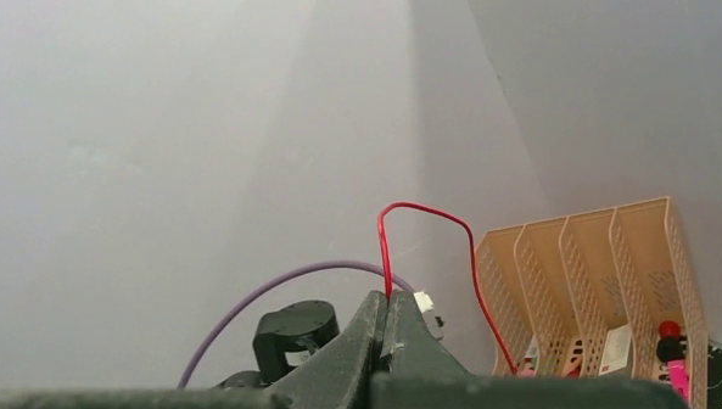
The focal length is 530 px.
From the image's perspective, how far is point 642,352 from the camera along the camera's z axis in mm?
797

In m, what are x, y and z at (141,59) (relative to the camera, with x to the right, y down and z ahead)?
(-0.295, -0.196, 0.764)

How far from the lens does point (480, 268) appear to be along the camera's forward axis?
953 millimetres

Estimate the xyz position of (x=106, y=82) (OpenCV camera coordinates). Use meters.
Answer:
(-0.336, -0.161, 0.751)

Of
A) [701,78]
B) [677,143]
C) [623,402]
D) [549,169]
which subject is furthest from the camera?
[549,169]

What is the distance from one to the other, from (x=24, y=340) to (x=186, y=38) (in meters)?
0.46

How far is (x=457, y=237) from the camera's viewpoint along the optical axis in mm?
980

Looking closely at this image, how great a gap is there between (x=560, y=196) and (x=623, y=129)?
0.791 ft

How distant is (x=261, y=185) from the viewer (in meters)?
0.84

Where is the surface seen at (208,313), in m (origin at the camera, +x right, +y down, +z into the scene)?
(-0.230, 0.168, 0.825)

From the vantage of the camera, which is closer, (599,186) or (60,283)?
(60,283)

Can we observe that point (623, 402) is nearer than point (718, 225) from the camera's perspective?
Yes

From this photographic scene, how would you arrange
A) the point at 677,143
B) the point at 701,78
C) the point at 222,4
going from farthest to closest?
1. the point at 222,4
2. the point at 677,143
3. the point at 701,78

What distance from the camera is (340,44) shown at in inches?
34.02

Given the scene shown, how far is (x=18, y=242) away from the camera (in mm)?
728

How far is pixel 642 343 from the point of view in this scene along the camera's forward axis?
80.3 cm

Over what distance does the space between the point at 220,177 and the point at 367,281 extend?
298 mm

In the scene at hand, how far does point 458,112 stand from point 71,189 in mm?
617

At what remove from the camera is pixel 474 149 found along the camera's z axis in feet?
3.20

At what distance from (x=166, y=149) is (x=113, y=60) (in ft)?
0.43

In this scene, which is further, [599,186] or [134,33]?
[599,186]

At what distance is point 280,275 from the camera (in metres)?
0.86

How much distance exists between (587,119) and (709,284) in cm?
33.7
